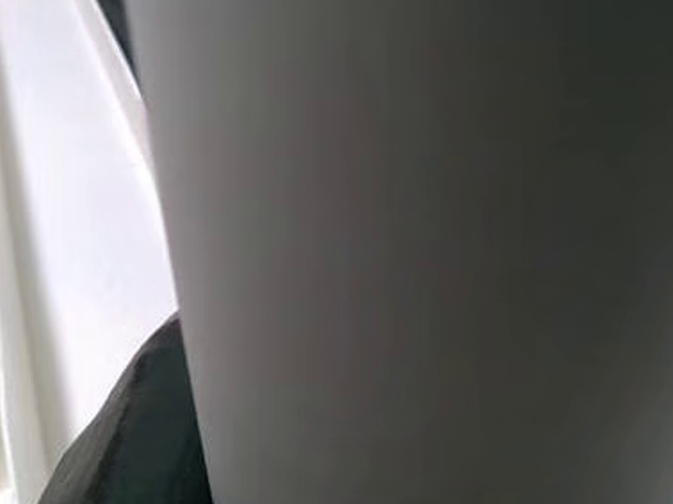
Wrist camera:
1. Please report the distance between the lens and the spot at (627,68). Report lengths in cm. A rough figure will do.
4 centimetres
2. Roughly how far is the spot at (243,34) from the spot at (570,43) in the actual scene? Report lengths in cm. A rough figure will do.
2 centimetres
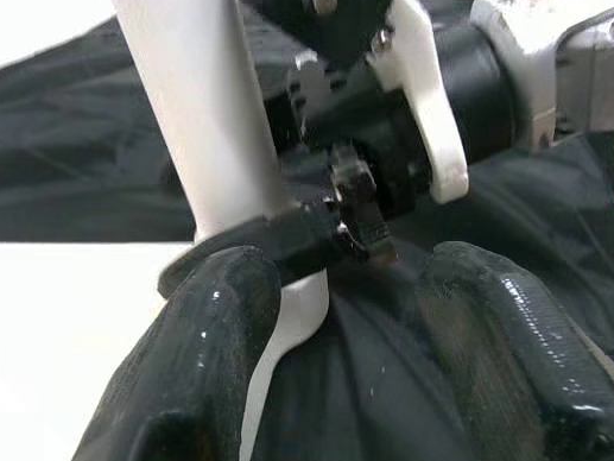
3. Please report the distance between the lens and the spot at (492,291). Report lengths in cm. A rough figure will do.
7 centimetres
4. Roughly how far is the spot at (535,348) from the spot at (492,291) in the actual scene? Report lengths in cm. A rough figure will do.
1 centimetre
